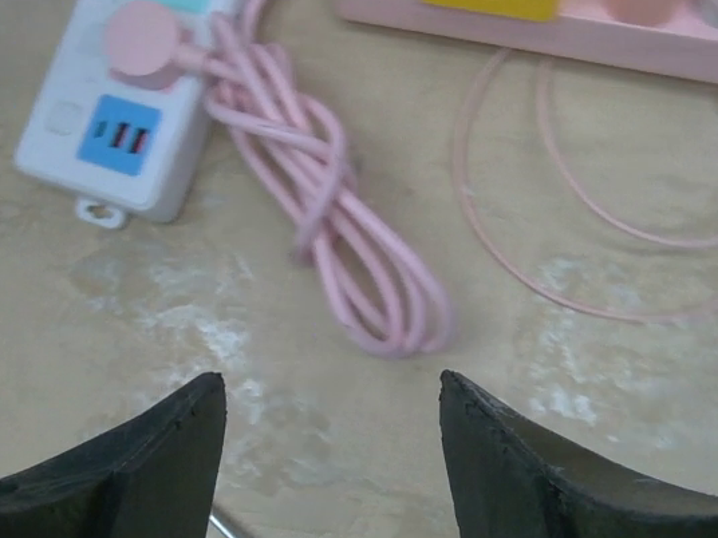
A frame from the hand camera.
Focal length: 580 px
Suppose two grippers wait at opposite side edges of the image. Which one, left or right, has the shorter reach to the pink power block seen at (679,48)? Right.
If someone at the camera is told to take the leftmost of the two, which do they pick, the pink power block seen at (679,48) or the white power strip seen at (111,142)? The white power strip.
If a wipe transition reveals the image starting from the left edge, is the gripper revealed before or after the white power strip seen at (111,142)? After.
